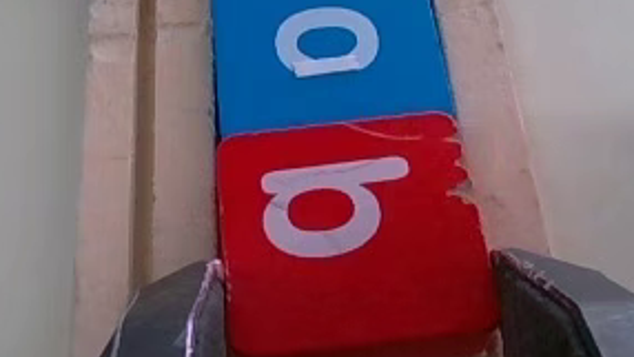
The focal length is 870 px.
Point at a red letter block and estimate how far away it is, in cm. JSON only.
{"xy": [349, 229], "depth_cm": 10.2}
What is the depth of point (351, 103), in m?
0.114
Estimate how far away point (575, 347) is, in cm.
7.3
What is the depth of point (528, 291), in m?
0.087
